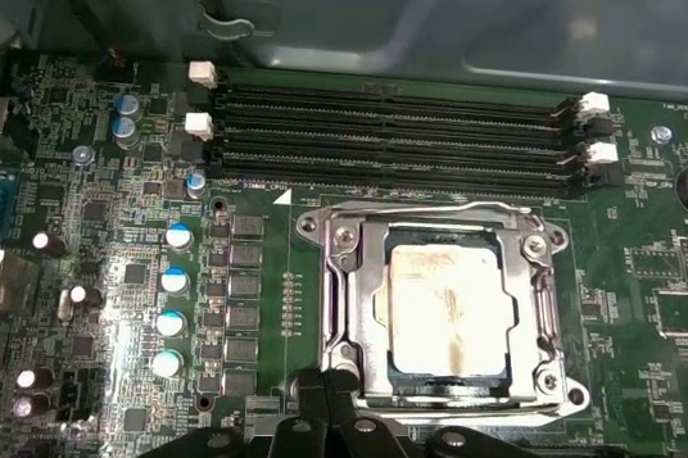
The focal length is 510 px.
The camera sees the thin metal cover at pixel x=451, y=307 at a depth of 7 in.
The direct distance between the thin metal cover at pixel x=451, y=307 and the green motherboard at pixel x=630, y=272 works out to 3 in.
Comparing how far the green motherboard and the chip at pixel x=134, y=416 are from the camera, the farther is the green motherboard.
